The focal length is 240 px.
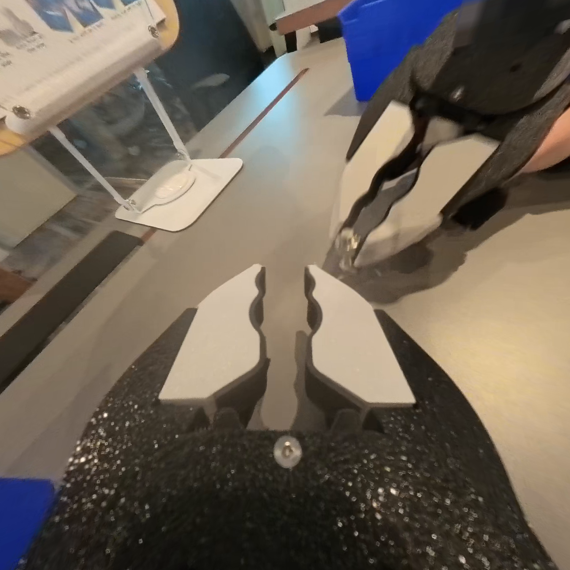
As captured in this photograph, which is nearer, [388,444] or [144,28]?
[388,444]

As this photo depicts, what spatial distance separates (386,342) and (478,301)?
0.412 feet

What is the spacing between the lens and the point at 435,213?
5.29 inches

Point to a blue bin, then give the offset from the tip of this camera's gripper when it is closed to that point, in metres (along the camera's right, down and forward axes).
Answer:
(379, 52), offset (0.120, -0.288, 0.161)

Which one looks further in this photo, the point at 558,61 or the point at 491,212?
the point at 491,212

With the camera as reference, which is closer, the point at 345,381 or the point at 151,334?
the point at 345,381

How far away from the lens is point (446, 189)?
0.132m

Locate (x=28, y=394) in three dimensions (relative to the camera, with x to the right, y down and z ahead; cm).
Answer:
(-27.3, 11.6, 25.4)

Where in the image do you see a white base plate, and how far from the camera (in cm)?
(184, 197), 38.4 cm

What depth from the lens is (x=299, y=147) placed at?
14.08 inches

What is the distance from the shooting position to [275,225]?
0.905 ft

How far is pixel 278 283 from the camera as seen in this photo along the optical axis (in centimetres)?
22.7

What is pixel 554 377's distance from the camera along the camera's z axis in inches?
5.03

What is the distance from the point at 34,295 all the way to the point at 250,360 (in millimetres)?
483

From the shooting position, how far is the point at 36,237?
2578 mm

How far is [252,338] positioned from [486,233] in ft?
0.675

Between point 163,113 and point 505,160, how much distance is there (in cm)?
45.1

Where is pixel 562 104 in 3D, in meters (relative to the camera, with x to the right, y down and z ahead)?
(0.128, -0.083, 0.110)

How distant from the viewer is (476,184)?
125mm
